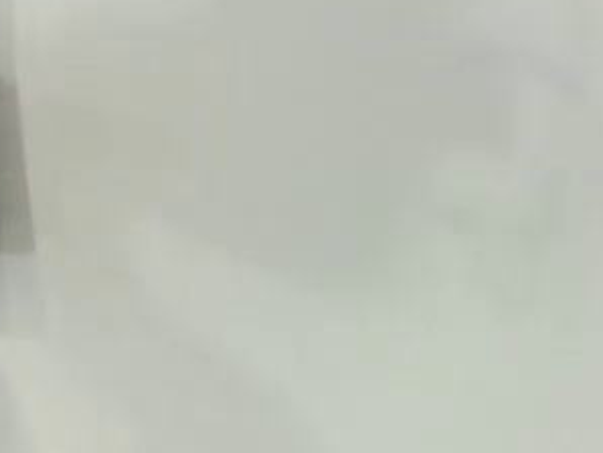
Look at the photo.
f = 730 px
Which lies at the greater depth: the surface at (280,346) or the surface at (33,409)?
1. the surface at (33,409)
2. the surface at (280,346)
1

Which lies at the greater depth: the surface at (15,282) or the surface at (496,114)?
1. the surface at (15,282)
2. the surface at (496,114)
1

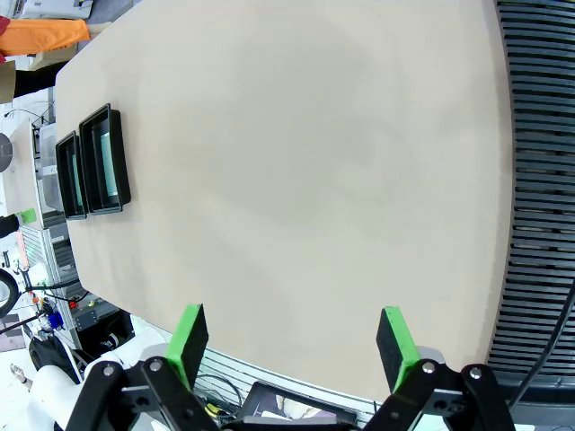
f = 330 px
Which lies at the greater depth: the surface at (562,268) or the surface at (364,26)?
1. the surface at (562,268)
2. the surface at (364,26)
2

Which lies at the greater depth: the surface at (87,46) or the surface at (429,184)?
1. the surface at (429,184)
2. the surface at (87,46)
2

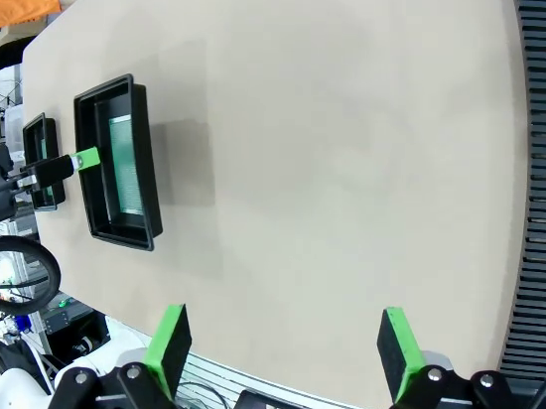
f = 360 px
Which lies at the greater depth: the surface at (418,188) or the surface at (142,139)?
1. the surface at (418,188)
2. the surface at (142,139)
2

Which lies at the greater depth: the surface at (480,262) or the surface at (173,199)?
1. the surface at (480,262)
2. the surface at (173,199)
2

